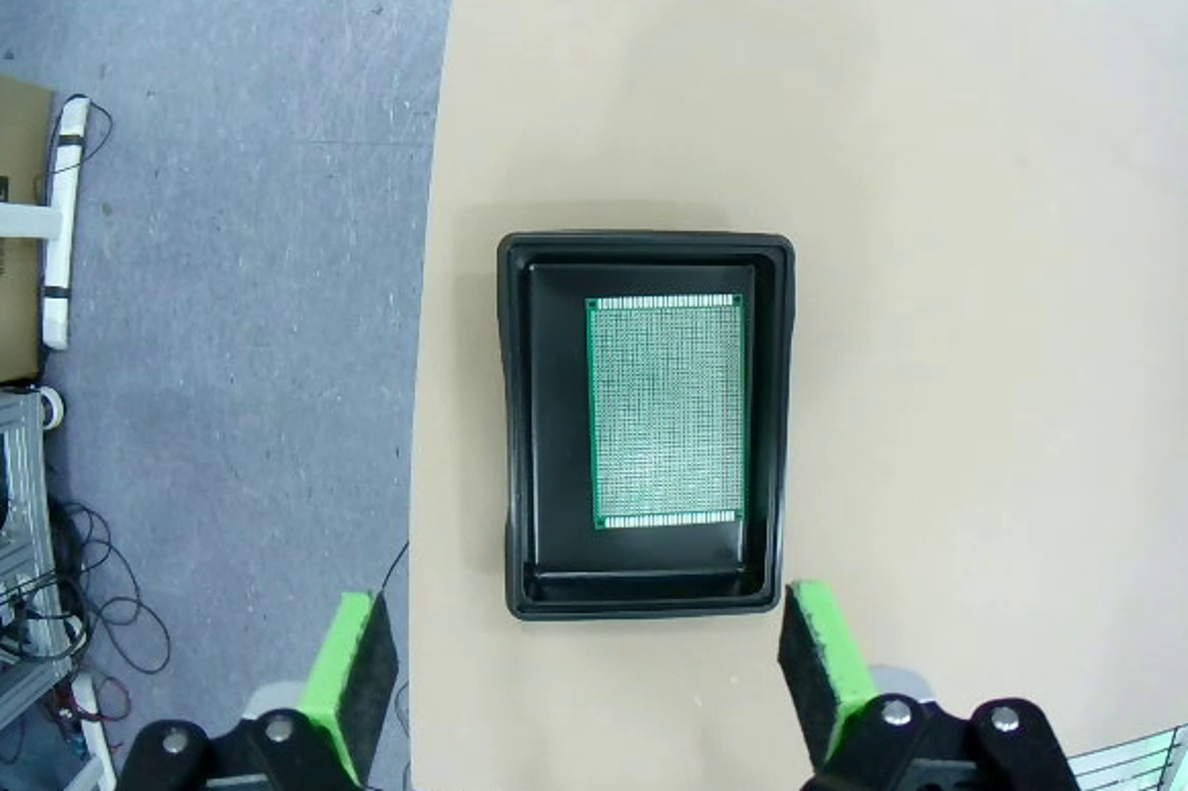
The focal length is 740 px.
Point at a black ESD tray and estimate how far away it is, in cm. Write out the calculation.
Location: (571, 569)
Edges: (645, 231), (645, 616)
Apparent size = 616 - 231 = 385 px
True size ≈ 18.8 cm
Depth = focal length × true size / apparent size = 740 × 18.8 / 385 = 36.1 cm
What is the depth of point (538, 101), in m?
0.351
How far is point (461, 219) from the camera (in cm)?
35.7
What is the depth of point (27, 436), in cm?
109.1
